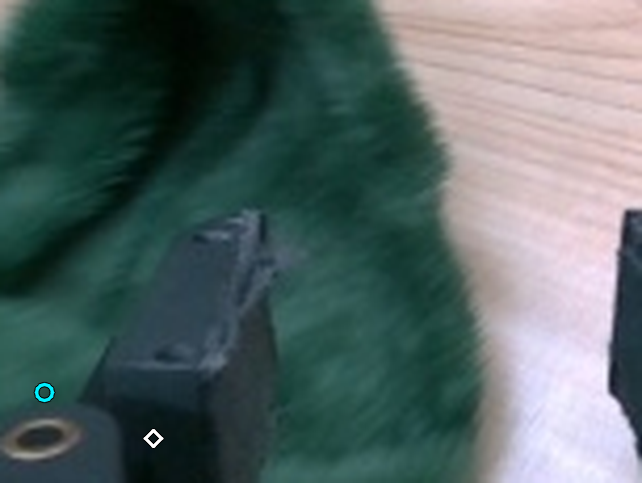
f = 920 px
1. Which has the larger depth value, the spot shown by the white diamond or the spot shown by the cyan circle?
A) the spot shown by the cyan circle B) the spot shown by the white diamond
A)
